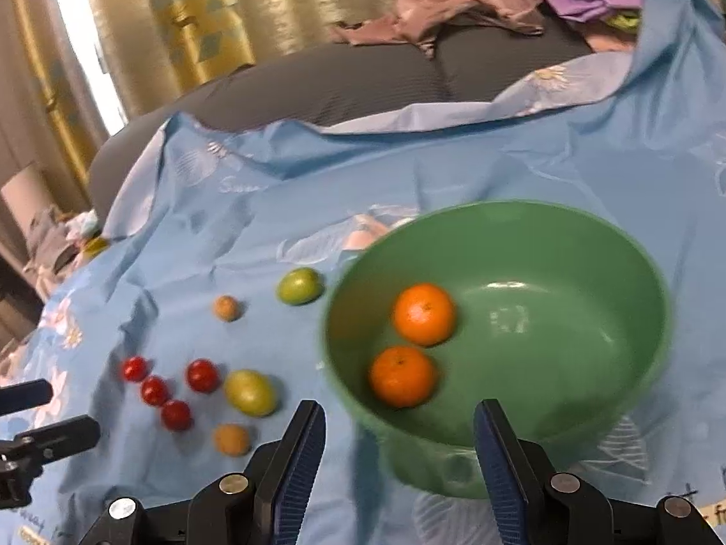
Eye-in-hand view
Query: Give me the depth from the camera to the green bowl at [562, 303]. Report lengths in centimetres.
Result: Around 29 cm.
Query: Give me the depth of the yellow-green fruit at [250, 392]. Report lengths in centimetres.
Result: Around 27 cm.
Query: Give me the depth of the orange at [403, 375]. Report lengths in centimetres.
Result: Around 25 cm.
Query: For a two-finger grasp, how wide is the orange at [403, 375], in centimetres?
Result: 4 cm, roughly.
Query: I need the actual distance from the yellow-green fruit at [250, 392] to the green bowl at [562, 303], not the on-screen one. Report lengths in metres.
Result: Around 0.24 m.
